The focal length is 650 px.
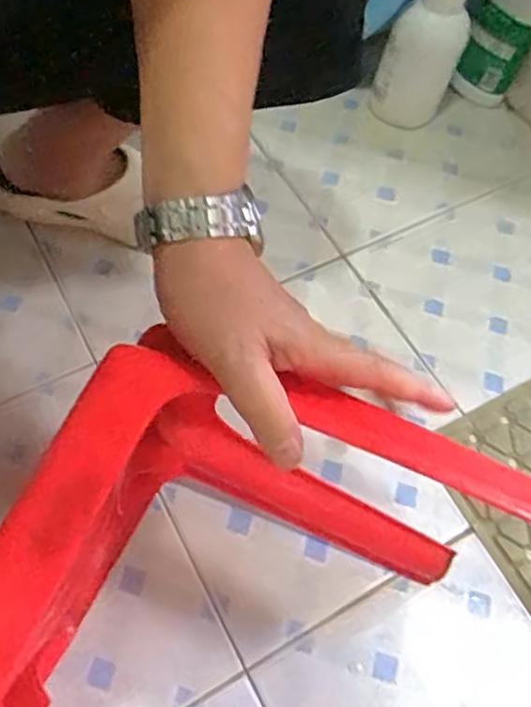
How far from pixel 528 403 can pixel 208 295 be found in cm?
48.6

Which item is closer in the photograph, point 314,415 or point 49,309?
point 314,415

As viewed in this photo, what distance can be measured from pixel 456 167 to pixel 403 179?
0.241 feet

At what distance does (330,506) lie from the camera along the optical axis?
1.872 feet

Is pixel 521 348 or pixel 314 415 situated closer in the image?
pixel 314 415

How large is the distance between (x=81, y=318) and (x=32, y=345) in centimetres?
5.6

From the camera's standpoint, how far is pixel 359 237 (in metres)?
0.76

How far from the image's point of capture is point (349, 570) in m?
0.59

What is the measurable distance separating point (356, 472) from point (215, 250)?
36.2 cm

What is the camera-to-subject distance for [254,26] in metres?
0.30

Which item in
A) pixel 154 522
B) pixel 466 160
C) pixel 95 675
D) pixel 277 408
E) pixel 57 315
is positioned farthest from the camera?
pixel 466 160

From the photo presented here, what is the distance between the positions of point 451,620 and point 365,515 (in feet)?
0.37

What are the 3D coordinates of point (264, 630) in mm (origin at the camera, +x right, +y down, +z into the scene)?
(-3, 227, 560)

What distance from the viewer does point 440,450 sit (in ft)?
1.10

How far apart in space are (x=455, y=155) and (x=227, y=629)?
0.62m

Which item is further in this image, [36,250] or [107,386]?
[36,250]

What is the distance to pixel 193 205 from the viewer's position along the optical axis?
0.988 feet

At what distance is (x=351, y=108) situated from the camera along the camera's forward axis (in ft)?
2.80

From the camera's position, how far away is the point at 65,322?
65.4 centimetres

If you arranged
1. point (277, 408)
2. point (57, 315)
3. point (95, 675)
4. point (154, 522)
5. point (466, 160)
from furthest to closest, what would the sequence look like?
1. point (466, 160)
2. point (57, 315)
3. point (154, 522)
4. point (95, 675)
5. point (277, 408)

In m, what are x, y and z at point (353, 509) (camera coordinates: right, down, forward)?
(0.073, 0.129, 0.568)

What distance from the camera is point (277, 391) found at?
0.993 ft

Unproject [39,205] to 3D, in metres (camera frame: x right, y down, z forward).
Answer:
(-0.252, -0.166, 0.690)
